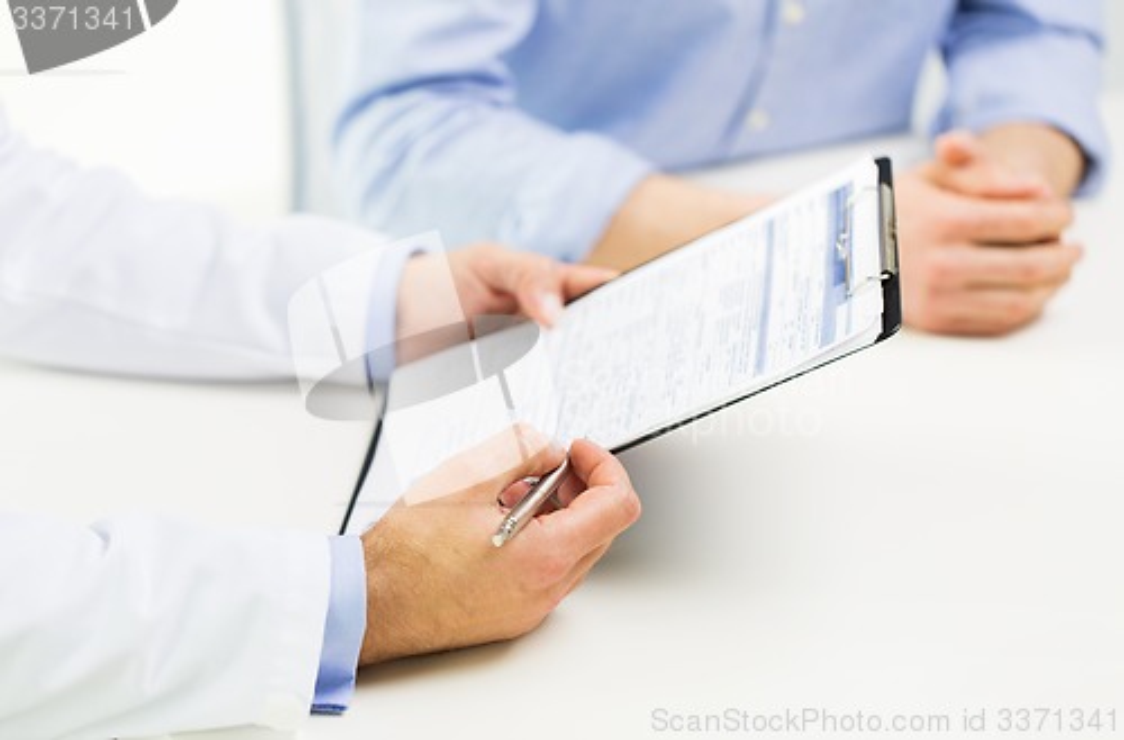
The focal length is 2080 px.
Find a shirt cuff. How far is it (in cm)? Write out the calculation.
Location: (342, 628)
Edges: (331, 714), (351, 538)
Apparent size = √((351 − 331)² + (714 − 538)²) = 177 px
Real size ≈ 7.2 cm
Distance = focal length × real size ÷ apparent size = 2080 × 7.2 ÷ 177 = 84.6 cm
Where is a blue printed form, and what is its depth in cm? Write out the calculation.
Location: (662, 340)
Edges: (360, 493), (877, 246)
Apparent size = √((877 − 360)² + (493 − 246)²) = 573 px
Real size ≈ 27.5 cm
Distance = focal length × real size ÷ apparent size = 2080 × 27.5 ÷ 573 = 99.8 cm
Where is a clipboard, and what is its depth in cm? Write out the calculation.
Location: (848, 293)
Edges: (349, 504), (893, 244)
Apparent size = √((893 − 349)² + (504 − 244)²) = 603 px
Real size ≈ 26.9 cm
Distance = focal length × real size ÷ apparent size = 2080 × 26.9 ÷ 603 = 92.8 cm
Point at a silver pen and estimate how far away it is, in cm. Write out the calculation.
Location: (531, 504)
Edges: (493, 543), (567, 457)
Apparent size = √((567 − 493)² + (543 − 457)²) = 113 px
Real size ≈ 4.8 cm
Distance = focal length × real size ÷ apparent size = 2080 × 4.8 ÷ 113 = 88.4 cm
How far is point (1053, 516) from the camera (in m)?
0.974
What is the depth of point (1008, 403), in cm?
109.1
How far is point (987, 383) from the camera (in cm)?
112.0
